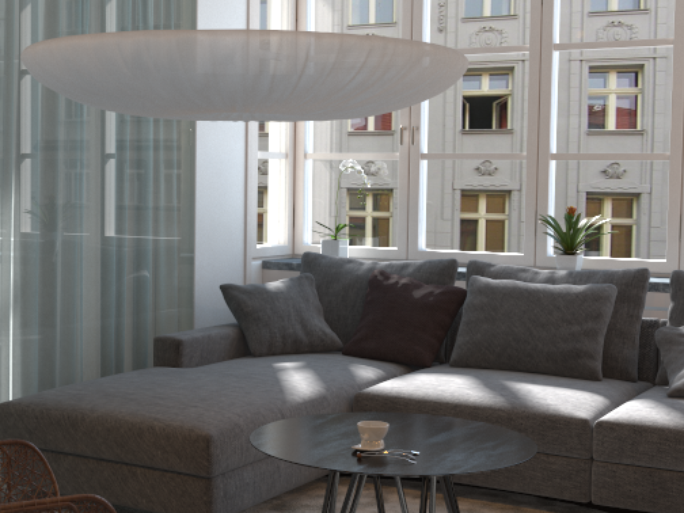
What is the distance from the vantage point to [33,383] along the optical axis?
15.8 ft

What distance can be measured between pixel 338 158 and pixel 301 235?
0.47 meters

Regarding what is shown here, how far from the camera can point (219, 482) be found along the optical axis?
399 cm

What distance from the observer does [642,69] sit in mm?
60372

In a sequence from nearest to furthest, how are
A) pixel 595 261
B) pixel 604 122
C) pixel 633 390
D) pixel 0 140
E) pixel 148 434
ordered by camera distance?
pixel 148 434, pixel 0 140, pixel 633 390, pixel 595 261, pixel 604 122

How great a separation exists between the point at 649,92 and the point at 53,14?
58.2 metres

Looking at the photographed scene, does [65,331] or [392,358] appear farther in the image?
[392,358]

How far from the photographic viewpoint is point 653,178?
60.1 metres

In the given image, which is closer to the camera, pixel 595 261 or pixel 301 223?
pixel 595 261

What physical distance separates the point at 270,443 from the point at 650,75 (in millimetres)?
59481

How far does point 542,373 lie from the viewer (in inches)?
201

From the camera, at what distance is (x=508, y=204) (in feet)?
210

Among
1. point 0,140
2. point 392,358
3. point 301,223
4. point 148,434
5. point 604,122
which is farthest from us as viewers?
point 604,122

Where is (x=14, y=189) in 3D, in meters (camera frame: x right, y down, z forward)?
(-1.29, -0.27, 4.67)

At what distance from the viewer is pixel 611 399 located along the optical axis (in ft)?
15.4

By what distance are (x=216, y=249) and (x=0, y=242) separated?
59.9 inches

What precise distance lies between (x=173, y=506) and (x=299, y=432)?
65 centimetres

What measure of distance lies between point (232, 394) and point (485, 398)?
37.8 inches

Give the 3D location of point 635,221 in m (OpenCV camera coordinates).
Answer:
(14.51, -1.72, 60.51)

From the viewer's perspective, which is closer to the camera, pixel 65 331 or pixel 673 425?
pixel 673 425

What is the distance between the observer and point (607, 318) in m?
5.07

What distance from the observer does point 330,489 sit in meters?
3.56

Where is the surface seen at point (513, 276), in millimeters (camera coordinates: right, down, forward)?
(764, 88, 5423)
